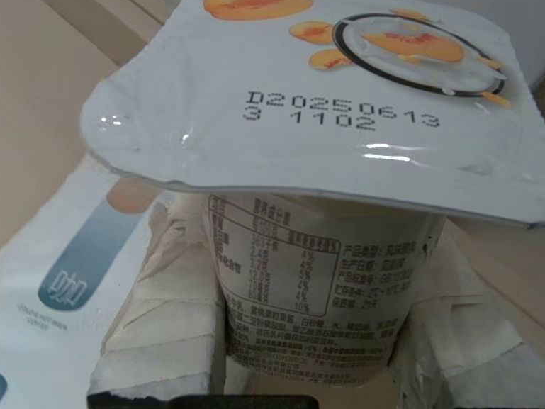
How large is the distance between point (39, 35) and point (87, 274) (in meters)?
0.150

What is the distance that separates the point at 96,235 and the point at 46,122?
7.0 cm

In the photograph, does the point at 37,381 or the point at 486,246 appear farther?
the point at 486,246

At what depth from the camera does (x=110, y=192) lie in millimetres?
184

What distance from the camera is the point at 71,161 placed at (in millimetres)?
193

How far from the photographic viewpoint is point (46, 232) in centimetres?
16.7

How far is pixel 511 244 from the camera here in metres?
0.237

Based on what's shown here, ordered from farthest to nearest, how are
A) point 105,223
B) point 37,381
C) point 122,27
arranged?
point 122,27 > point 105,223 > point 37,381

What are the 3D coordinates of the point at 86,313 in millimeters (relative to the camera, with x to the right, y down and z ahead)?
(-62, 36, 151)

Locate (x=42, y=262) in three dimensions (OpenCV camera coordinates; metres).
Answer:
(-0.080, 0.020, 0.159)

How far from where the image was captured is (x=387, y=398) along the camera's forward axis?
0.168 meters

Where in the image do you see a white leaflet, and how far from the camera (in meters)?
(15,328), 0.143 meters

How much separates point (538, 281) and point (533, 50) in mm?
130

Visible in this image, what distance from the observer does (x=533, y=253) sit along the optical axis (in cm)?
23.9

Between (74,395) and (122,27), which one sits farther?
(122,27)

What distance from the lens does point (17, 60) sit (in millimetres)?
224

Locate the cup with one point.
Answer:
(313, 278)

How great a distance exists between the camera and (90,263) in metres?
0.163

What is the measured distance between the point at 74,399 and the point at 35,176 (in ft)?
0.306
